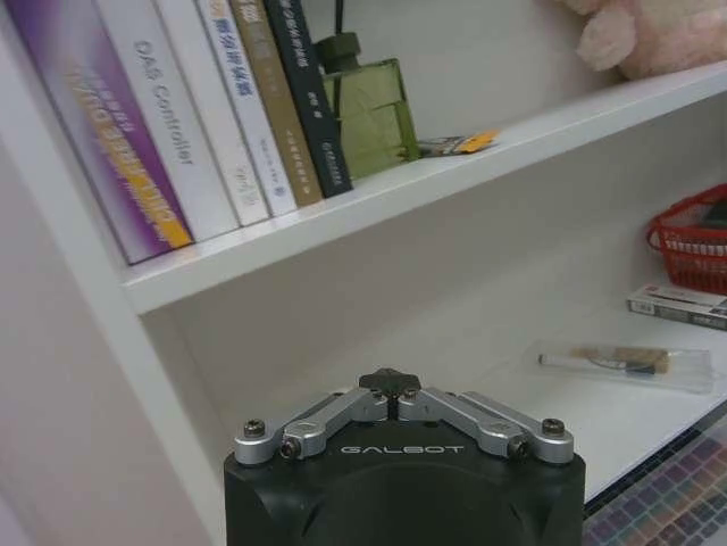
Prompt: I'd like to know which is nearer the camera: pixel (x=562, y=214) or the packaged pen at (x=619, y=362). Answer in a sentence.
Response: For pixel (x=562, y=214) versus the packaged pen at (x=619, y=362), closer to the camera is the packaged pen at (x=619, y=362).

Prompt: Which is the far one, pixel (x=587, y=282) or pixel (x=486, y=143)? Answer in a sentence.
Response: Of pixel (x=587, y=282) and pixel (x=486, y=143), the camera is farther from pixel (x=587, y=282).

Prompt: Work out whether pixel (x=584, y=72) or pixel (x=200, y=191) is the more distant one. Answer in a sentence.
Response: Between pixel (x=584, y=72) and pixel (x=200, y=191), the more distant from the lens is pixel (x=584, y=72).

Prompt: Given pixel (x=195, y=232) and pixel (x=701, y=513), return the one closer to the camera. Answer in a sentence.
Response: Between pixel (x=195, y=232) and pixel (x=701, y=513), the one more in the foreground is pixel (x=195, y=232).

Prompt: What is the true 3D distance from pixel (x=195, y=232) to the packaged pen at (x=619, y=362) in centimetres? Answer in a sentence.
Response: The vector from pixel (x=195, y=232) to the packaged pen at (x=619, y=362) has a length of 54.9 cm.

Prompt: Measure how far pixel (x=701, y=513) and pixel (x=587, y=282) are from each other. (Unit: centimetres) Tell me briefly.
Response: distance from pixel (x=701, y=513) to pixel (x=587, y=282) is roughly 39.6 cm

